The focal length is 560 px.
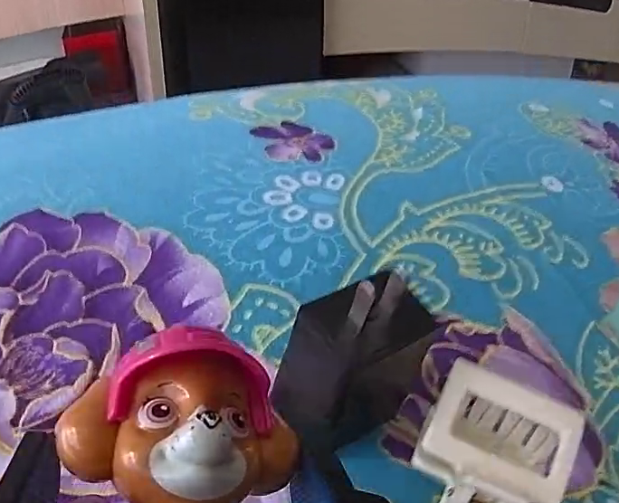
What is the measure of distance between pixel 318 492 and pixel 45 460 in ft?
0.18

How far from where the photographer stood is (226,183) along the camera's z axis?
0.922 ft

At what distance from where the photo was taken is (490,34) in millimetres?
1436

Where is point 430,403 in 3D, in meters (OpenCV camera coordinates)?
(0.046, 0.054, 0.197)

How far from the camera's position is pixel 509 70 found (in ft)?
5.22

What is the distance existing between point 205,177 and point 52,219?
0.267 feet

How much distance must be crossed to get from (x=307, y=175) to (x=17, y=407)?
0.18m

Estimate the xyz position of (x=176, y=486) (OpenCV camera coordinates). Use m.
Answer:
(-0.022, 0.042, 0.090)

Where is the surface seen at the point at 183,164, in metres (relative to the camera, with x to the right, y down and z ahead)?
(-0.067, -0.048, 0.292)

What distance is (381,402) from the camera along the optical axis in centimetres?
17.0

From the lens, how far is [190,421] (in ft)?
0.31

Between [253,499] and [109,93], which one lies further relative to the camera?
[109,93]

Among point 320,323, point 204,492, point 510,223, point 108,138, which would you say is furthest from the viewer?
point 108,138

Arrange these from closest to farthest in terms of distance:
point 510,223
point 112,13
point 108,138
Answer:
point 510,223 < point 108,138 < point 112,13

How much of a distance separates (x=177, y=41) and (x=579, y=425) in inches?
48.14

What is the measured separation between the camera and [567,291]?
251mm

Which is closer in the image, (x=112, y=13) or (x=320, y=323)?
(x=320, y=323)

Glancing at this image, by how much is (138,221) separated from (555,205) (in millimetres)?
229

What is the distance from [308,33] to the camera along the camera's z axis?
1245 millimetres

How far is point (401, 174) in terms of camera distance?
11.82 inches

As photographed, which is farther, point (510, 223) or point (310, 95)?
point (310, 95)

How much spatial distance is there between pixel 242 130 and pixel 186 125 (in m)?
0.03

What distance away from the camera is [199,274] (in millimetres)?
232
